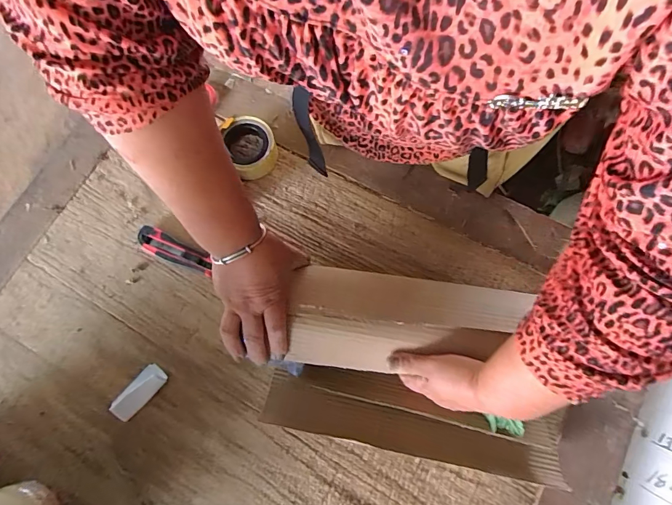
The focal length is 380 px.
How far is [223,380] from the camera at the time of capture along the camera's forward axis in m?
0.552

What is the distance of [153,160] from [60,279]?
0.431 metres

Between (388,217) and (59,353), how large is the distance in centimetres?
54.1

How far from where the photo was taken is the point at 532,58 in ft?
0.534

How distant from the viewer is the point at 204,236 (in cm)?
38.0

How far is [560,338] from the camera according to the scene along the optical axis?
0.953 ft

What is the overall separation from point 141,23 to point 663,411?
0.760 m

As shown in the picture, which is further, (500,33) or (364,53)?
(364,53)

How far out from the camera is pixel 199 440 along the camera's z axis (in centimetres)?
53.6

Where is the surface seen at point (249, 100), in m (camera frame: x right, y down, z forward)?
(-0.154, -0.270, 0.683)

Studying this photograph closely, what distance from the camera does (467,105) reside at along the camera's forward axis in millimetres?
199

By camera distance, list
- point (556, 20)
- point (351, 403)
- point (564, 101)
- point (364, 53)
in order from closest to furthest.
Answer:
point (556, 20)
point (564, 101)
point (364, 53)
point (351, 403)

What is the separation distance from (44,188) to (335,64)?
0.663m

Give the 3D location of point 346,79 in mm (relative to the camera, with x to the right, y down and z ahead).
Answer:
(6, -103, 227)

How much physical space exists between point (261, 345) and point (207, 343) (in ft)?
0.543

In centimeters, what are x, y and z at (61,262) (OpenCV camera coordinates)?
(-44.2, 1.5, 61.8)

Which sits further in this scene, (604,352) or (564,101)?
(604,352)

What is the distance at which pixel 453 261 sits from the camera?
593mm

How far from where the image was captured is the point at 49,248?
0.624 metres

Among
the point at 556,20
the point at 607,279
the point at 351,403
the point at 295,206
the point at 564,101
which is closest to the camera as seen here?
the point at 556,20

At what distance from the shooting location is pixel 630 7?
0.131 meters

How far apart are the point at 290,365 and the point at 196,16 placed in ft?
1.273

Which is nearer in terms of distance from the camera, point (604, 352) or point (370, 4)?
point (370, 4)
